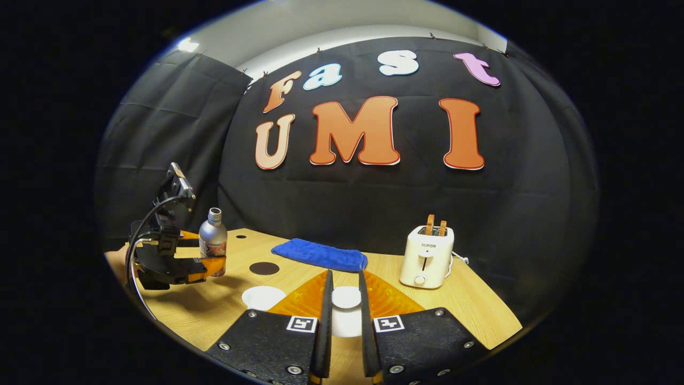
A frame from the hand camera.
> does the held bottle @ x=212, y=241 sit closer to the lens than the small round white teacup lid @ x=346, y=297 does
no
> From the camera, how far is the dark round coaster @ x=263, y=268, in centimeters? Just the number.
44.8
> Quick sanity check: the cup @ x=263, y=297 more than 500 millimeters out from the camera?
no
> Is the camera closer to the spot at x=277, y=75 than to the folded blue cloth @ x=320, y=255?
no
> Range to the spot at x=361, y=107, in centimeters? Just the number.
57.6
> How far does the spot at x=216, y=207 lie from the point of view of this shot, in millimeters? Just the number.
937
